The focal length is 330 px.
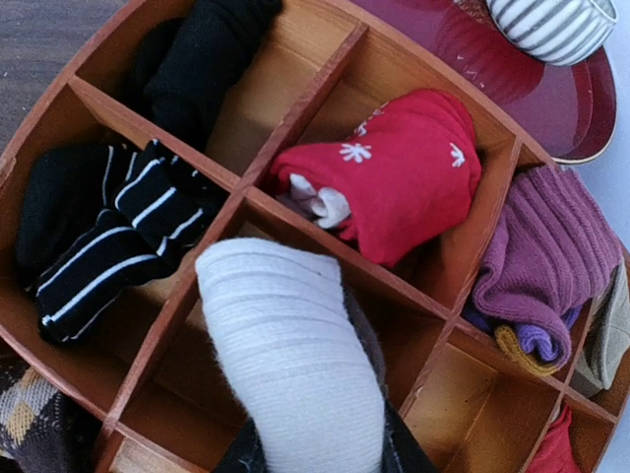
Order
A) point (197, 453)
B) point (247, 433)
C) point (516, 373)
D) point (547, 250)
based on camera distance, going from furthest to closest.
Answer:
point (516, 373) → point (547, 250) → point (197, 453) → point (247, 433)

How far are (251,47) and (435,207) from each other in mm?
103

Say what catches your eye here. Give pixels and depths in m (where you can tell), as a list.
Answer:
- rolled cream-white sock (289, 345): 0.071 m
- orange wooden tray (294, 213)

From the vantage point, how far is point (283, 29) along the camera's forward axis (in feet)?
0.46

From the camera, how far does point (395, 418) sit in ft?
0.25

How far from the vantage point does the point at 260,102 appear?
150 mm

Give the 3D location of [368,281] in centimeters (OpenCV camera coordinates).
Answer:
(1.7, 1.6, 11.3)

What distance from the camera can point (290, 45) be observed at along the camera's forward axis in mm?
151

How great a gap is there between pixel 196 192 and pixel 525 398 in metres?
0.18

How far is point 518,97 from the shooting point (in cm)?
19.5

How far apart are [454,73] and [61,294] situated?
0.550 feet

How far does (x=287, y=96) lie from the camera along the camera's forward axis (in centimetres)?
15.3

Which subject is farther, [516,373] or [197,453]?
[516,373]

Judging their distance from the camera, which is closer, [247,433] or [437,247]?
[247,433]

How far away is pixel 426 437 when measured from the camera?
14.7 cm

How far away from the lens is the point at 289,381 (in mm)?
67

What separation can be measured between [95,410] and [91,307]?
1.31 inches

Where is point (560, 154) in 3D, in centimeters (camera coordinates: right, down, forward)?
(17.3, -5.7, 19.3)
